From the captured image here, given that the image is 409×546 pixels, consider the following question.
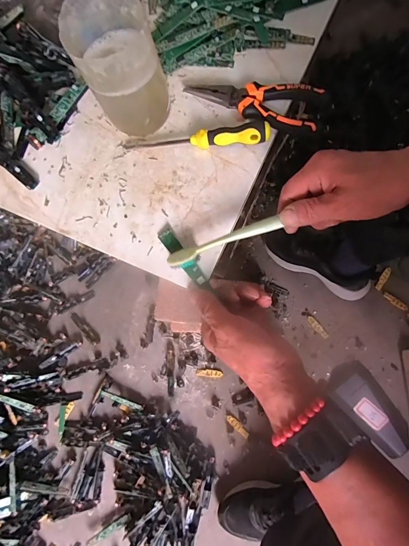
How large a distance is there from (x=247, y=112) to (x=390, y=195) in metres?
0.183

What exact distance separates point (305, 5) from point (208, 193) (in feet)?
0.867

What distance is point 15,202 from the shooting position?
0.360 m

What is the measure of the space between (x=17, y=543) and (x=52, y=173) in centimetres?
72.4

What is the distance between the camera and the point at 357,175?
9.66 inches

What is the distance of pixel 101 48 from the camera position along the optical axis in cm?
31.7

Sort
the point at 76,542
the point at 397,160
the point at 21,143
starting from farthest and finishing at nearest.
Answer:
the point at 76,542
the point at 21,143
the point at 397,160

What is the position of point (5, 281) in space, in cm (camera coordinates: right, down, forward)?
(-47.5, 2.0, 79.0)

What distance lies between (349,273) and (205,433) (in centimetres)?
45.5

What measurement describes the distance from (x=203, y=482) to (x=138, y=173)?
61.4 cm

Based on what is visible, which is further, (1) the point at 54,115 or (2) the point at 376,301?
(2) the point at 376,301

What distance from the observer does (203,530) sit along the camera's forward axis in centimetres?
62.1

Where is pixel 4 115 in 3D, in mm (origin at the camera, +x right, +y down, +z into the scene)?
(-227, -180, 378)

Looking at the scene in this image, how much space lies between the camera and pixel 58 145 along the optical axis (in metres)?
0.372

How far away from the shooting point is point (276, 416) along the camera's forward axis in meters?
0.239

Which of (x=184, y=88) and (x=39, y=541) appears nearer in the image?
(x=184, y=88)

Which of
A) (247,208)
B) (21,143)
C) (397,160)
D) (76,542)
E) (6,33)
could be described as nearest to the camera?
(397,160)

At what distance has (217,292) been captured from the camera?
305mm

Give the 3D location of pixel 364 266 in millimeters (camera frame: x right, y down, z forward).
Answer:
(312, -13, 585)

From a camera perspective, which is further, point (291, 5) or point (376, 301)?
point (376, 301)

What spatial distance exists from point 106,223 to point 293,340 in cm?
50.7

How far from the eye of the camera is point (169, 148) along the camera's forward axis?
35.5 cm

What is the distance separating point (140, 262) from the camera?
328mm
